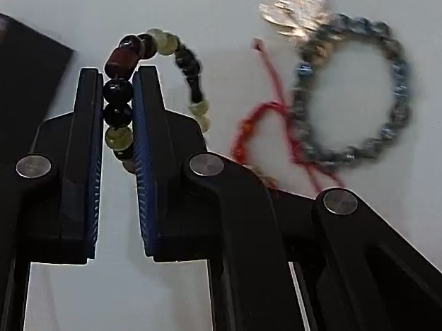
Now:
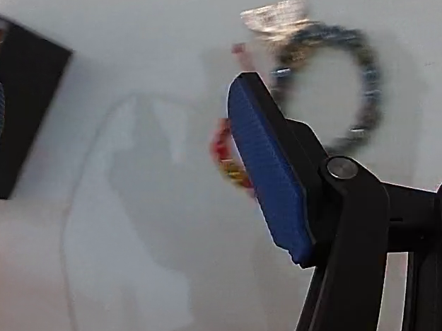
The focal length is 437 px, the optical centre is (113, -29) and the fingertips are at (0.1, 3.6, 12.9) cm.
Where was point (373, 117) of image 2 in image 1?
[402, 115]
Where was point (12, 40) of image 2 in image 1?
[9, 39]
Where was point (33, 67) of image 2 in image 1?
[32, 67]
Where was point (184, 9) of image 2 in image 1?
[194, 4]
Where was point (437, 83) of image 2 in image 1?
out of view
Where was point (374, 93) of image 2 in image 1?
[403, 90]
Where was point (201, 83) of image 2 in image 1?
[215, 82]
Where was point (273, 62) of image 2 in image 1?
[295, 59]
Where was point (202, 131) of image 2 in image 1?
[219, 134]
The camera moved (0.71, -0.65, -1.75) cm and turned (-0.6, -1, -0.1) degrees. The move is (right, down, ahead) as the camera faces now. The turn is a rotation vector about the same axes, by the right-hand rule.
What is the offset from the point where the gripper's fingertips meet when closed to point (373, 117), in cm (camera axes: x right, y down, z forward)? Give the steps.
In image 1: (402, 115)
Lens distortion: too large to triangulate
Depth ≈ 16.5 cm
Right of the camera ≈ 11.8 cm
Down from the camera ≈ 6.7 cm
Offset = (right, down, depth) - fingertips = (11.8, 6.7, 16.5) - (0.1, 3.6, 12.9) = (11.7, 3.1, 3.6) cm
Between the fingers? no
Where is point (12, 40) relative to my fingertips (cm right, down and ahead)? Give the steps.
In image 1: (9, 39)
Lens distortion: small
With the camera's turn undone = (9, 39) rotated by (0.6, 1, 0.1) degrees = (17, 34)
Disparity in y = 34 - 40 = -6 px, too small to triangulate
Depth ≈ 24.6 cm
Right of the camera ≈ -5.8 cm
Down from the camera ≈ 4.0 cm
Offset = (right, down, depth) - fingertips = (-5.8, 4.0, 24.6) - (0.1, 3.6, 12.9) = (-5.9, 0.4, 11.7) cm
Between the fingers? no
